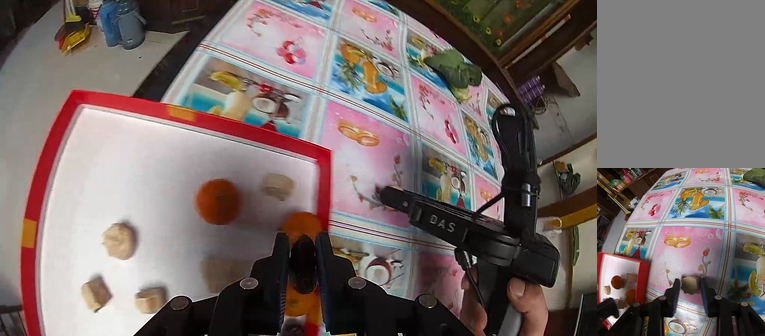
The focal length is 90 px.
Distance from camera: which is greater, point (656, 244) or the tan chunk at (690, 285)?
Point (656, 244)
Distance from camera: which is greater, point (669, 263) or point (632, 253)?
Point (632, 253)
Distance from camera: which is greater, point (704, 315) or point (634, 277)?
Point (634, 277)
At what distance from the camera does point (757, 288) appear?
About 8.7 centimeters
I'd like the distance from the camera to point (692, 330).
About 10.1 centimeters
